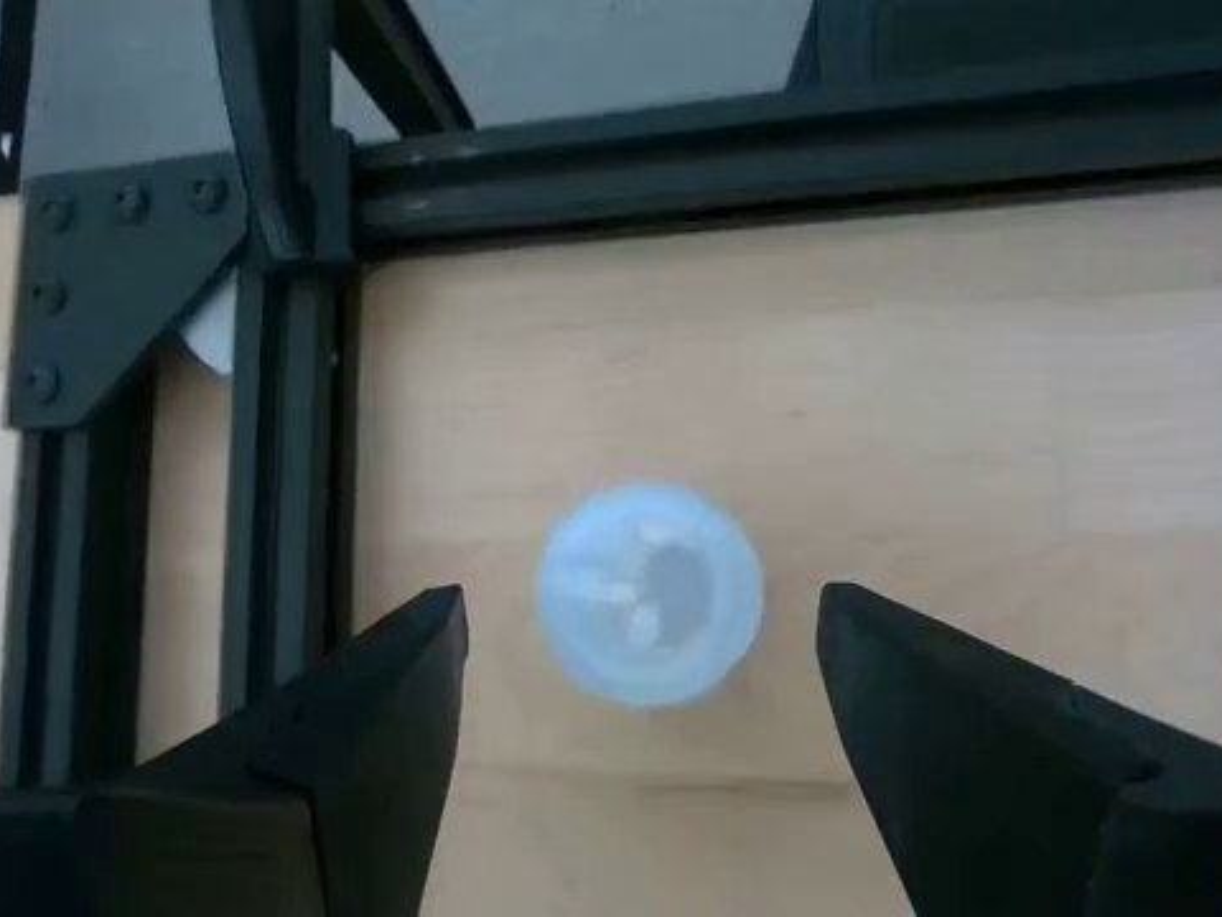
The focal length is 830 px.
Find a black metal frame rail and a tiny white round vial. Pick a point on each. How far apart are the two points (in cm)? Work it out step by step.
Black metal frame rail: pixel (296, 383), depth ≈ 18.0 cm
Tiny white round vial: pixel (645, 592), depth ≈ 12.1 cm
Gap across the image ≈ 7.9 cm
Depth gap = 18.0 - 12.1 = 5.9 cm
Total distance = √(gap across the image² + depth gap²) = √(7.9² + 5.9²) = 9.9 cm
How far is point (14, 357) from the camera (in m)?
0.19
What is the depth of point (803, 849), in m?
0.16
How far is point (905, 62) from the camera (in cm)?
17.2
